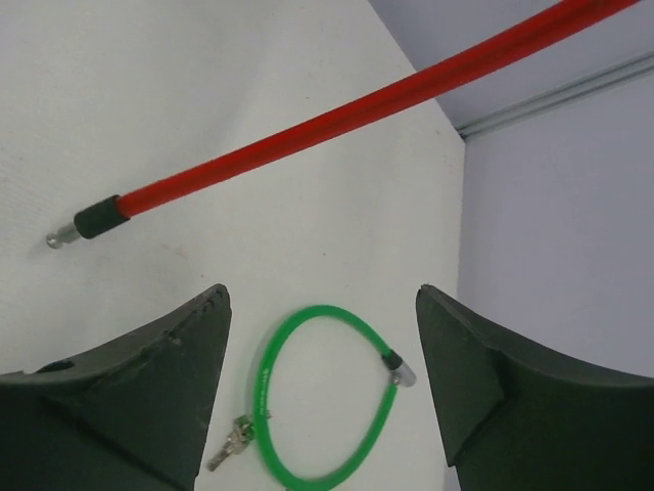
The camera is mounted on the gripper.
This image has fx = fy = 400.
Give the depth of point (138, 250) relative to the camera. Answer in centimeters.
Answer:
30cm
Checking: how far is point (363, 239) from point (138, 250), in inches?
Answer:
12in
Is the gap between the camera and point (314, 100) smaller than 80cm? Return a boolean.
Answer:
true
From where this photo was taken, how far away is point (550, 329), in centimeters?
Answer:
62cm
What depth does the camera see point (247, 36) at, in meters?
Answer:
0.43m
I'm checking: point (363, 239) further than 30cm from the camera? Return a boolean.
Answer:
true
